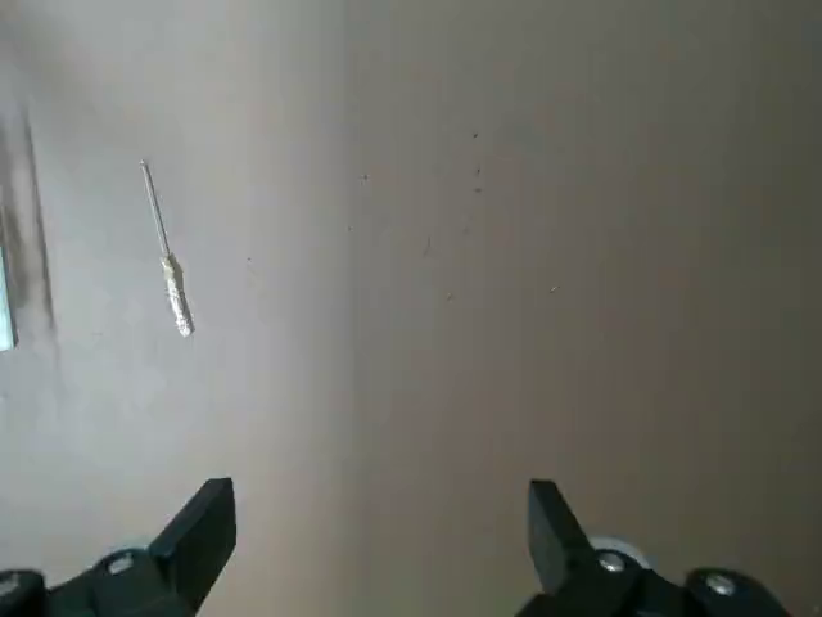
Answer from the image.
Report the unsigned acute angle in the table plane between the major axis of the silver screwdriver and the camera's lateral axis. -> 81°
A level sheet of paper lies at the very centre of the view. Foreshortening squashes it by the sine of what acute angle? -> 79°
